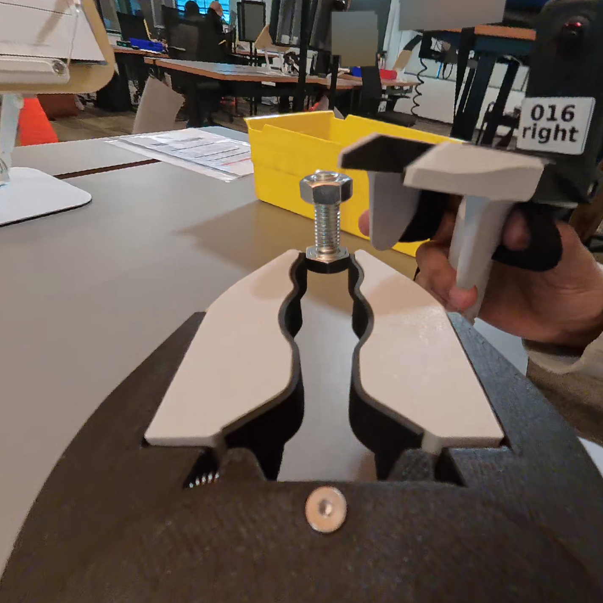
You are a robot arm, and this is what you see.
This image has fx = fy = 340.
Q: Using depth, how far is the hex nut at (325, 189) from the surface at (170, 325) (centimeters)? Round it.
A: 19cm
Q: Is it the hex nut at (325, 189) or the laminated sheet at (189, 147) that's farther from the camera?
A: The laminated sheet
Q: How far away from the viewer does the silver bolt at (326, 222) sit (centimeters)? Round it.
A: 12cm
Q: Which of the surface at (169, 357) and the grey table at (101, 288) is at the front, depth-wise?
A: The surface at (169, 357)
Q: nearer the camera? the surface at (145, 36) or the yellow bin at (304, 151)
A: The yellow bin at (304, 151)
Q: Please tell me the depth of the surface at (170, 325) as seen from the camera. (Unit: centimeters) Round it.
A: 27cm
